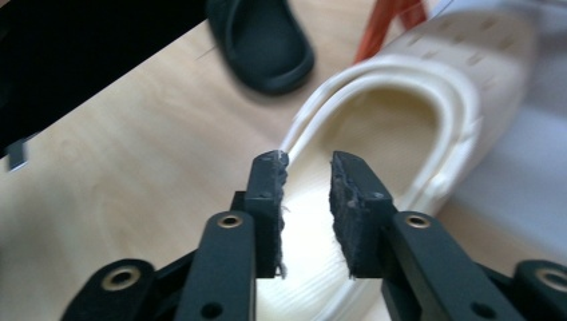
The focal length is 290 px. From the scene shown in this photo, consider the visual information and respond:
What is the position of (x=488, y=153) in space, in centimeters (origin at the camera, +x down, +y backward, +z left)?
(-0.6, -21.2, -15.2)

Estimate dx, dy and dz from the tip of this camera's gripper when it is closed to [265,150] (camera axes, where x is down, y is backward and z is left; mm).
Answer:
(-18, -155, 24)

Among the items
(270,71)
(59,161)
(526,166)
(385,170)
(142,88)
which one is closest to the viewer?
(385,170)

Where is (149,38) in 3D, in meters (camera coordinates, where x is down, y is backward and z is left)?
(-0.183, -0.428, 0.198)

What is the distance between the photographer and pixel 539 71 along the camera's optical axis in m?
0.244

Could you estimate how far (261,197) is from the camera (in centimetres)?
7.7

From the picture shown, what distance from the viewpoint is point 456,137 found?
12.8 cm

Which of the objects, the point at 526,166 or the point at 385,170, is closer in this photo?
the point at 385,170

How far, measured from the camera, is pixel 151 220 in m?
0.250

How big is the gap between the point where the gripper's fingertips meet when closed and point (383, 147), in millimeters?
86

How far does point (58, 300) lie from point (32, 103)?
26.6 cm

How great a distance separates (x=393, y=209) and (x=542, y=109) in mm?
233

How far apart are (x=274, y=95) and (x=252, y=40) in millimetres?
76

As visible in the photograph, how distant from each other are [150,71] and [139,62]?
5.7cm

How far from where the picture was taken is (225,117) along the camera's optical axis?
0.303 m

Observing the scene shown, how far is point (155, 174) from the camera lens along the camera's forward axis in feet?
0.911

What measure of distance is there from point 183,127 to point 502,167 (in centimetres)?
28.2

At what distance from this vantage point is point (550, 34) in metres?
0.265

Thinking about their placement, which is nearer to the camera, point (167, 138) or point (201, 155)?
point (201, 155)

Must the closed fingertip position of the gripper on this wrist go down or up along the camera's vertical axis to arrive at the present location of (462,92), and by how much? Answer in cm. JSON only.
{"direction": "up", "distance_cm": 4.1}

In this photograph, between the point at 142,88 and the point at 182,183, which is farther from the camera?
the point at 142,88

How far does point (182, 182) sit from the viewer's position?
266 millimetres

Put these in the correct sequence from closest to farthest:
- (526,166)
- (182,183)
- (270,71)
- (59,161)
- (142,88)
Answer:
(526,166), (182,183), (270,71), (59,161), (142,88)

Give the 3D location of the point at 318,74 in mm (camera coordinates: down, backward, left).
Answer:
(-93, -311, -39)

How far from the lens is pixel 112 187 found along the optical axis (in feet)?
0.917

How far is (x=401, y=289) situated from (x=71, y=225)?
0.298m

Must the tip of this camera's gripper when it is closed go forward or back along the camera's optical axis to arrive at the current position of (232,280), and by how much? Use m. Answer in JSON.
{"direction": "back", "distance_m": 0.059}
